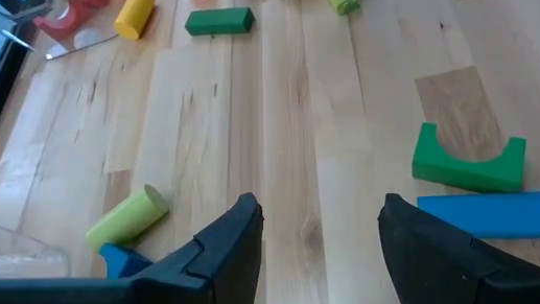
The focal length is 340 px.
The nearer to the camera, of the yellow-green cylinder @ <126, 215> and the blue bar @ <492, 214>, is the blue bar.
